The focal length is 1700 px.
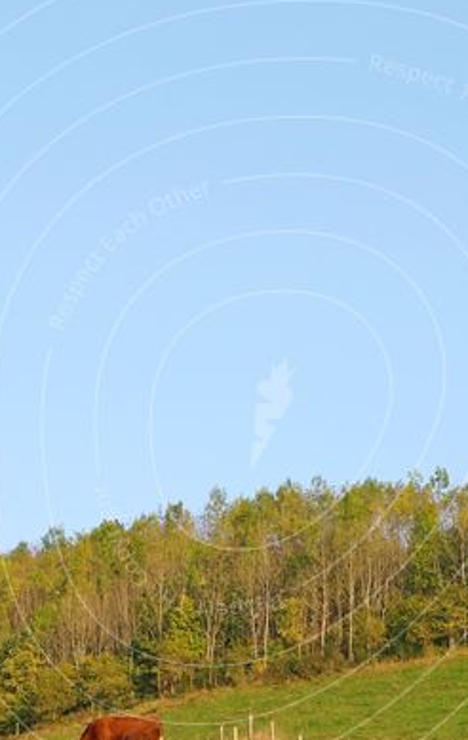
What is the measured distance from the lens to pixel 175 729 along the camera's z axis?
71.0 metres

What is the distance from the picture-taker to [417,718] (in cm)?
6588

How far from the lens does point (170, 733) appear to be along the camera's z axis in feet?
227

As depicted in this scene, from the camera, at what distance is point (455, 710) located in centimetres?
6655

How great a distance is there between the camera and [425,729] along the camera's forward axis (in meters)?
62.2

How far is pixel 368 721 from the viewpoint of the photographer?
6573cm
